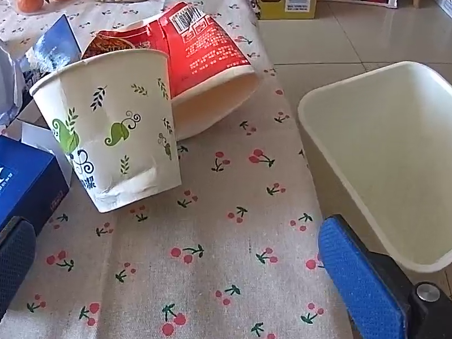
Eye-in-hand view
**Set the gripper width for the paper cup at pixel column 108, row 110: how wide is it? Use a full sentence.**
The real-world width of the paper cup at pixel column 108, row 110 is close to 6.7 cm.

